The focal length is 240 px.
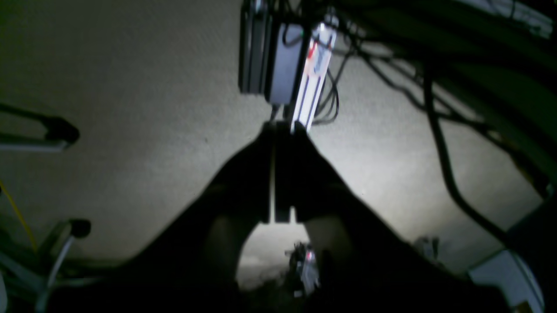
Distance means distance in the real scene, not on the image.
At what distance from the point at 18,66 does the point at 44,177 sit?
14.88 inches

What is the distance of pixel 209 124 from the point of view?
69.8 cm

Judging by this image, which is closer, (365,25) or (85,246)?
(365,25)

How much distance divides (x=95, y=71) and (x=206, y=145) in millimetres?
326

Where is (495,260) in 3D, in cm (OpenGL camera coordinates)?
(191.4, -91.7, -209.4)

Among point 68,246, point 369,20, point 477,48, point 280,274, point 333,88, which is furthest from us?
point 280,274

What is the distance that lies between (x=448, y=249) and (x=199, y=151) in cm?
201.0

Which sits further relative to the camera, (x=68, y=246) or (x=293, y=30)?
(x=68, y=246)

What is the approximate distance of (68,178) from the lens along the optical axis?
2.465 ft

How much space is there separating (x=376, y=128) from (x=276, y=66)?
445 mm

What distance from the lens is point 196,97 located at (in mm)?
632

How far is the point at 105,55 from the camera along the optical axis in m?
0.528

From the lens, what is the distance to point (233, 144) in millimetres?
766

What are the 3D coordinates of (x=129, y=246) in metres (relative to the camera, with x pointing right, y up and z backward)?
(-0.713, -0.408, -1.090)

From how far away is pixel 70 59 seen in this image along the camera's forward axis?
52.3 centimetres

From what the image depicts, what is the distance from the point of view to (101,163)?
73.2 cm

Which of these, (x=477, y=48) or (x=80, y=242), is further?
(x=80, y=242)

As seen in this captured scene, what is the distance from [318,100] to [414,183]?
0.749 m

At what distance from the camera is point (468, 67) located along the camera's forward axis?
189 mm

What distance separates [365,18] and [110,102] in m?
0.631

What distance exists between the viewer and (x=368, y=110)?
75.8cm

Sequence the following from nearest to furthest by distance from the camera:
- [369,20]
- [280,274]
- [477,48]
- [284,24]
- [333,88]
[477,48], [369,20], [284,24], [333,88], [280,274]

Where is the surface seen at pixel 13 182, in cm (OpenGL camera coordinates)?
(-85.0, -7.6, -72.7)
